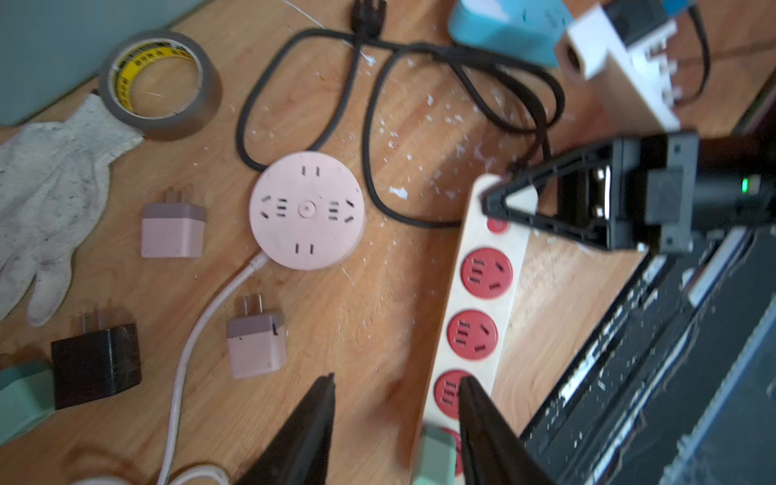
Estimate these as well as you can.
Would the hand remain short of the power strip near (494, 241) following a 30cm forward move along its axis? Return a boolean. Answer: false
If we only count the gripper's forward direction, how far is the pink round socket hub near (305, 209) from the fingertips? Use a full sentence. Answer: The remaining forward travel before the fingers are even with the pink round socket hub near (305, 209) is 15.9cm.
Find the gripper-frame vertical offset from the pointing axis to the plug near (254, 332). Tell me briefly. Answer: Move the gripper 8.1cm down.
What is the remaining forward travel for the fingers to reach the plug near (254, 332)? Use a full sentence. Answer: The axial distance from the jaws to the plug near (254, 332) is 10.5cm.
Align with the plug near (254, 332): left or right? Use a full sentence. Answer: Horizontally, the plug near (254, 332) is offset from the gripper to the left.
